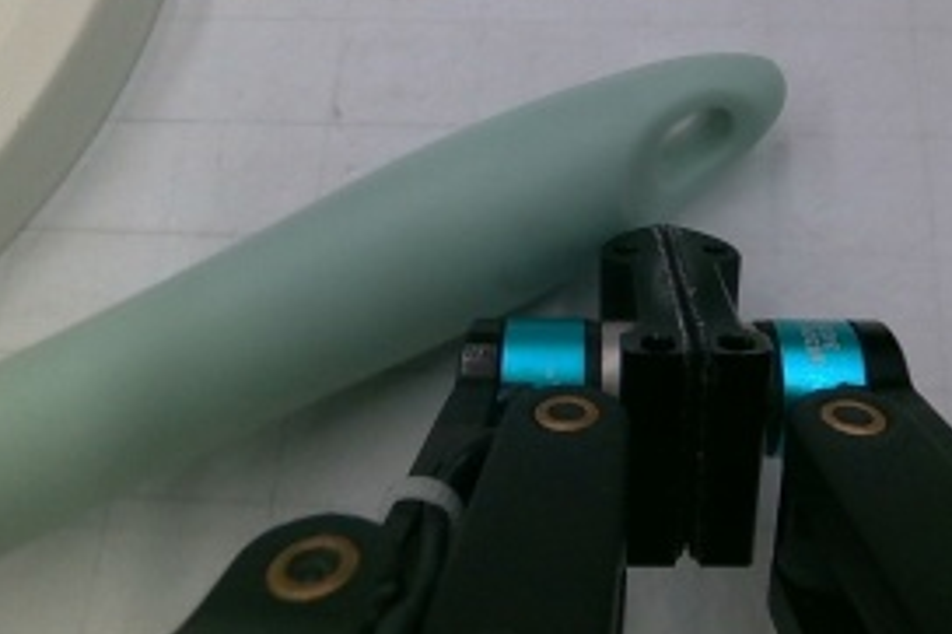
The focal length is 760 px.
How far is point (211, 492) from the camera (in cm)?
10.9
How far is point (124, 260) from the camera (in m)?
0.120
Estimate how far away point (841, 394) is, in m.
0.072
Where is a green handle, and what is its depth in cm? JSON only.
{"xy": [470, 225], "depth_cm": 10.0}
